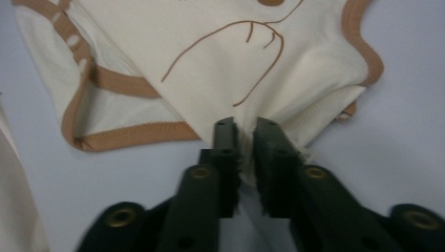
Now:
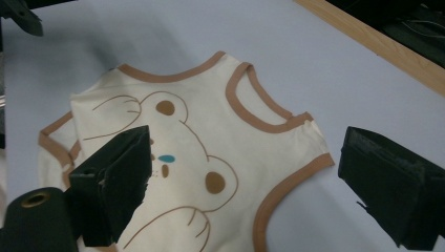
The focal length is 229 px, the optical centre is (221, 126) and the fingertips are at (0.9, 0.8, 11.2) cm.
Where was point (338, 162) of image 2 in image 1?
out of view
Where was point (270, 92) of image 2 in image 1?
out of view
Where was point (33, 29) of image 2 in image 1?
out of view
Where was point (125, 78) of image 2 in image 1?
out of view
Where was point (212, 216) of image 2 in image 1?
[279, 26]
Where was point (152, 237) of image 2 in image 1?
[200, 60]
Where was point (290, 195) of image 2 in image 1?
out of view
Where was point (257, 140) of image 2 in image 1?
out of view
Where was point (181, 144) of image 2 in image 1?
out of view
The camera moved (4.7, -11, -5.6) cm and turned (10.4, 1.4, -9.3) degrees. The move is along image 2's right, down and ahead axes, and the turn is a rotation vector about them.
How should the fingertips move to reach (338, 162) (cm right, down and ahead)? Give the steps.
Same point in image 1: out of view, so can't triangulate
Depth ≈ 24.0 cm
Right of the camera = (x - centre x) * depth / focal length = (338 - 221) * 24.0 / 229 = 12.3 cm
Down from the camera = (y - centre y) * depth / focal length = (162 - 126) * 24.0 / 229 = 3.8 cm
Offset = (right, down, depth) - fingertips = (12.3, 3.8, 24.0) - (0.9, 0.8, 11.2) = (11.4, 3.0, 12.8) cm
Between the fingers? no
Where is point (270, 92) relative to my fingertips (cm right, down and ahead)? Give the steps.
Same point in image 1: out of view, so can't triangulate
Depth ≈ 29.8 cm
Right of the camera = (x - centre x) * depth / focal length = (270 - 221) * 29.8 / 229 = 6.4 cm
Down from the camera = (y - centre y) * depth / focal length = (92 - 126) * 29.8 / 229 = -4.4 cm
Offset = (right, down, depth) - fingertips = (6.4, -4.4, 29.8) - (0.9, 0.8, 11.2) = (5.5, -5.2, 18.6) cm
Between the fingers? no
